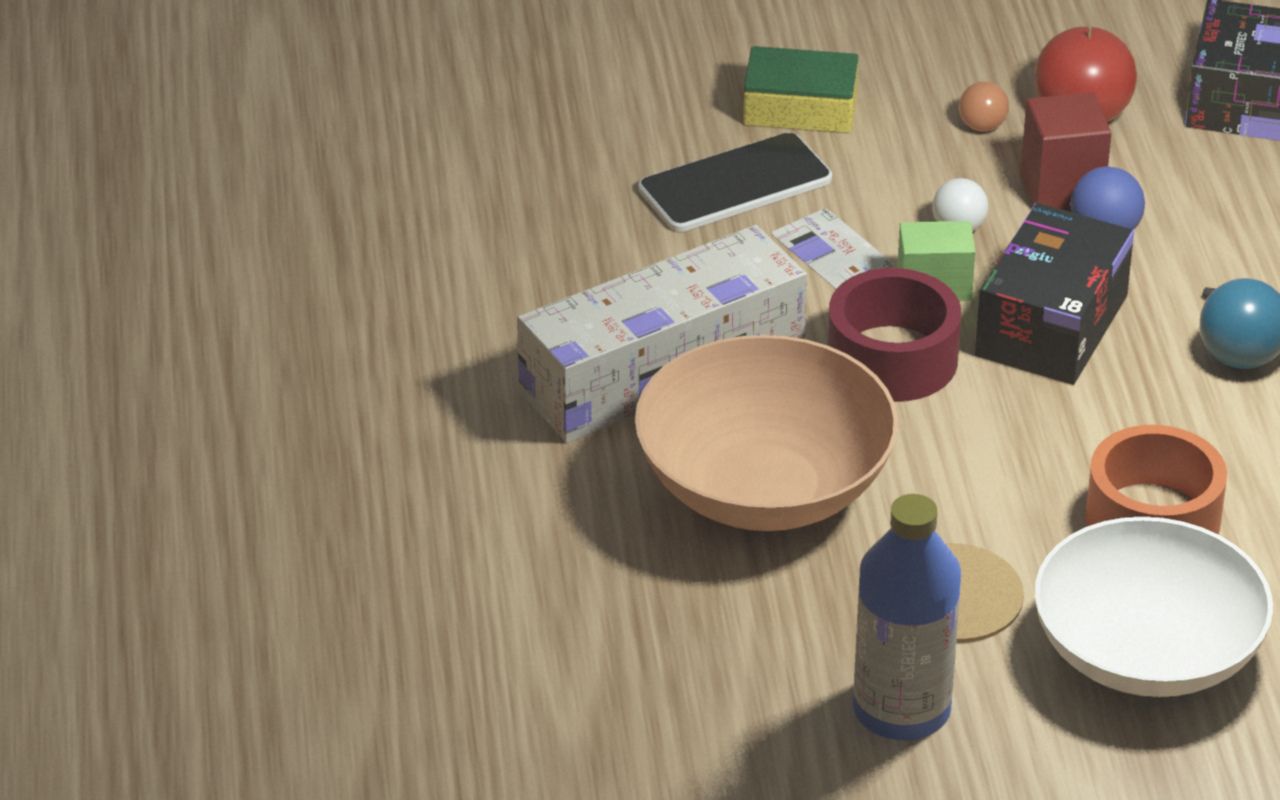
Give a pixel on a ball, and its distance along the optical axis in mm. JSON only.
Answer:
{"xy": [984, 106], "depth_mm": 3076}

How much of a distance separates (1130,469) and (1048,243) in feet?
0.683

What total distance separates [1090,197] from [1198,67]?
17.8 cm

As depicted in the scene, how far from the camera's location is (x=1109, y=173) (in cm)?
296.9

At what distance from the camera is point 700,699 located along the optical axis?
262.1cm

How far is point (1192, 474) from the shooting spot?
276.2 centimetres

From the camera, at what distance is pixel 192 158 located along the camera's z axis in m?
3.077

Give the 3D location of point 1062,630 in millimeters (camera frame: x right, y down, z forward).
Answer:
(287, 157, 2651)

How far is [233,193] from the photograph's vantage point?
3.042m

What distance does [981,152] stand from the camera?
10.114 ft

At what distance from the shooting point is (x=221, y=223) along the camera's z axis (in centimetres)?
301.4

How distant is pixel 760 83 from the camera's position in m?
3.086

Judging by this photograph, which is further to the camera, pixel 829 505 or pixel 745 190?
pixel 745 190

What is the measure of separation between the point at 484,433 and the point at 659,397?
0.447 feet

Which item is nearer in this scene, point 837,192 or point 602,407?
point 602,407

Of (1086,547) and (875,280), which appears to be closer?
(1086,547)

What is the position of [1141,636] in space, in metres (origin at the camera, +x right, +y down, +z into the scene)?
(0.343, 0.162, 2.662)

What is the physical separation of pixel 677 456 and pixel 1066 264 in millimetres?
332

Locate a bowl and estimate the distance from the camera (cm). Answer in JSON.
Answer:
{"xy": [766, 430], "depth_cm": 281.9}
